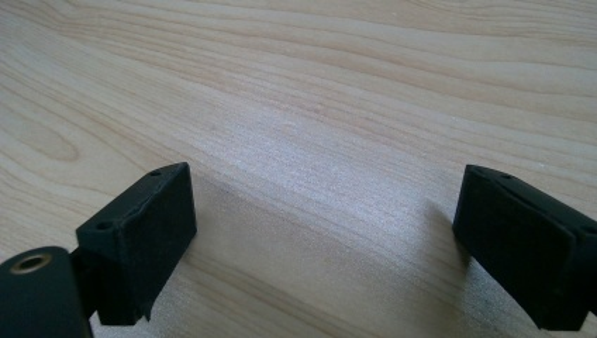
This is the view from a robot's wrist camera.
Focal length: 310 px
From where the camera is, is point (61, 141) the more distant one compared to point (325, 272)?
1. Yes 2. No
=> 1
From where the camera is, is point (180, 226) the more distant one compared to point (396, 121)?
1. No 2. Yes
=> 1
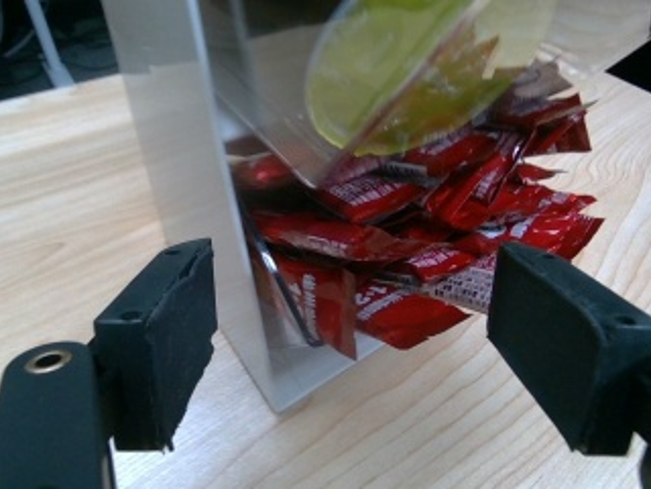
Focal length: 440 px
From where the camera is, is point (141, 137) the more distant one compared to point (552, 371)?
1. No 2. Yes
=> 2
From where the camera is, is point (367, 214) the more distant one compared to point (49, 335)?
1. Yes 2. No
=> 2
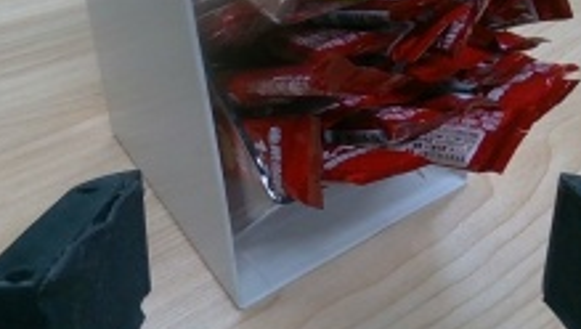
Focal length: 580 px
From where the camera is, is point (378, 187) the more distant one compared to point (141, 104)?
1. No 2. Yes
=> 2
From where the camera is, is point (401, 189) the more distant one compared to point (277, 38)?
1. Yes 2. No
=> 1
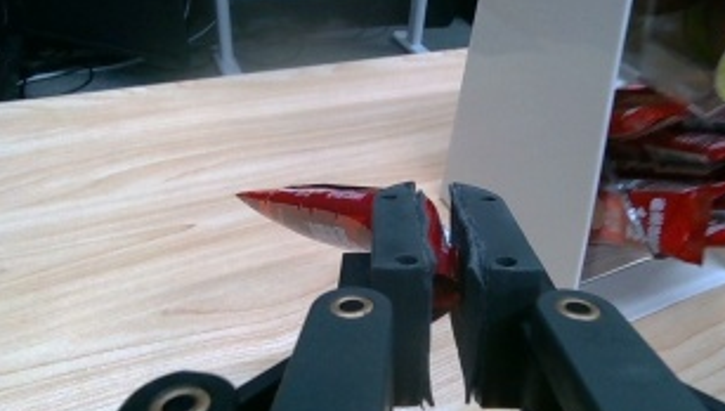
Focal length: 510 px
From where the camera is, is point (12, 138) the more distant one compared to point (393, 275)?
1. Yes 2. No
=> 1
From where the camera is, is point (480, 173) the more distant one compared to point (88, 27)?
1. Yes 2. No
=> 2
